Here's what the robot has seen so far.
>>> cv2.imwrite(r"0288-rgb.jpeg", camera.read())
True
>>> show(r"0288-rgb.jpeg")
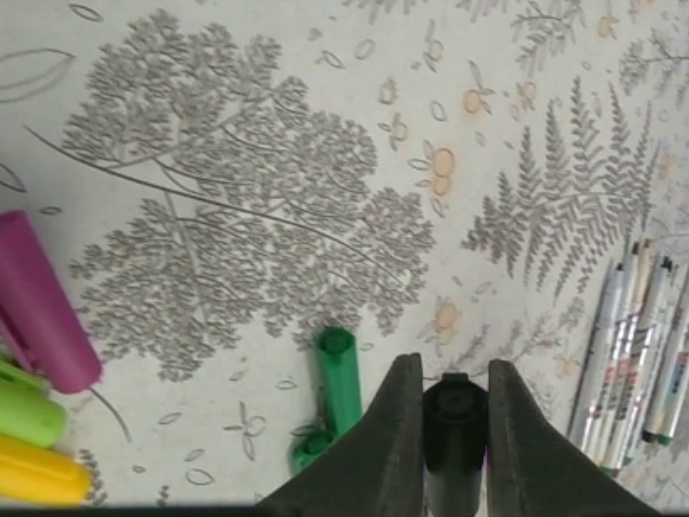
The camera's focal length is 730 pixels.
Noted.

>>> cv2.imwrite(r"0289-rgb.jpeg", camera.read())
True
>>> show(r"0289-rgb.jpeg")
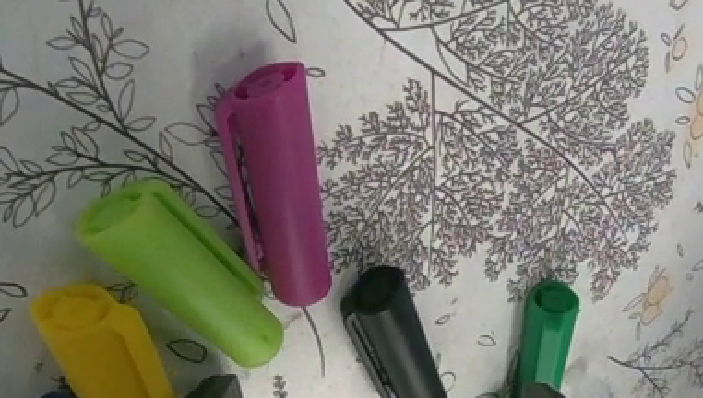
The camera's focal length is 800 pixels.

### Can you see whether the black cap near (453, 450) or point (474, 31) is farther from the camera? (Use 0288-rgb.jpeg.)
My answer is point (474, 31).

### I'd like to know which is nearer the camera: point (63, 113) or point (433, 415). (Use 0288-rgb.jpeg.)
Point (433, 415) is in front.

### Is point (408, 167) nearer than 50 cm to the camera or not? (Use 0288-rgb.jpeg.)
Yes.

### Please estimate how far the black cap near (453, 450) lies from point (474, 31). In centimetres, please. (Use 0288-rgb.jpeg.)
It's about 16.2 cm.

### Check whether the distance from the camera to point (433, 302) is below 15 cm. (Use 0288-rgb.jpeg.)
No.

